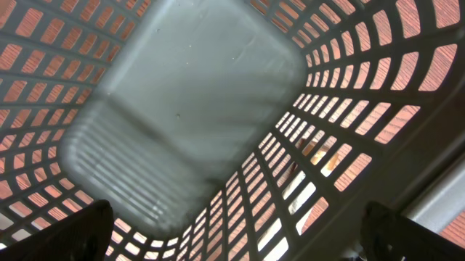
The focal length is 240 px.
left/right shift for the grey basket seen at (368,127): 9.2cm right
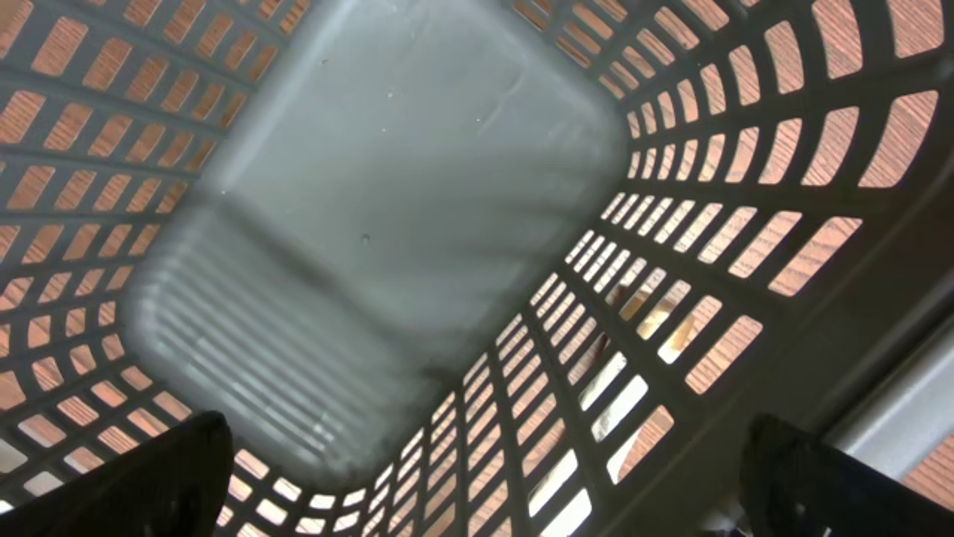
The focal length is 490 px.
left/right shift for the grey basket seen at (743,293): 8.2cm right
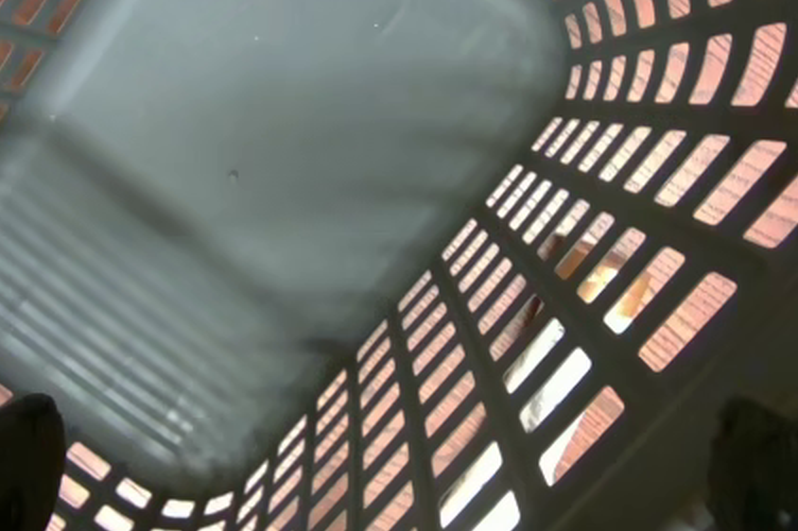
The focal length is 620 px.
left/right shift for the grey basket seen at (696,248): 8.3cm right
